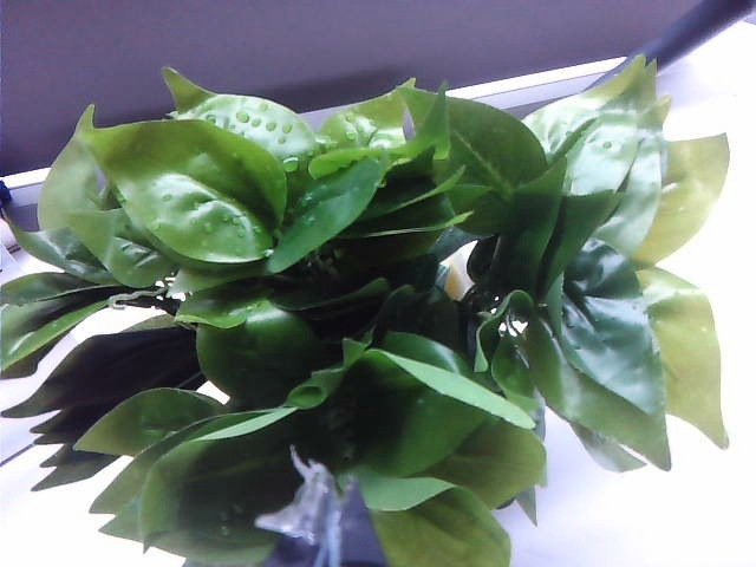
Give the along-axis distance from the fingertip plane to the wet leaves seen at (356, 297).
0.094 m
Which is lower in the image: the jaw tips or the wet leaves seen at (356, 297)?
the jaw tips
